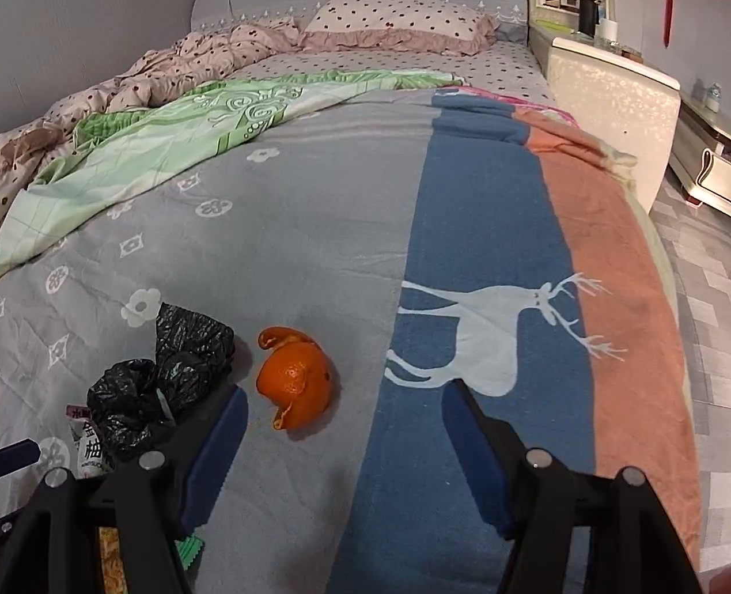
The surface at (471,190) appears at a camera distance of 32.3 cm.
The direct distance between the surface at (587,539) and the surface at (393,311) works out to 19.2 cm.
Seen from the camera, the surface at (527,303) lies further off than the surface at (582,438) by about 6.3 cm.
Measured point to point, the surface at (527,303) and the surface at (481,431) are 16.1 cm apart.
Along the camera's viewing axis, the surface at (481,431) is 8.8 cm out.
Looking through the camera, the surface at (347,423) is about 19.2 cm away.
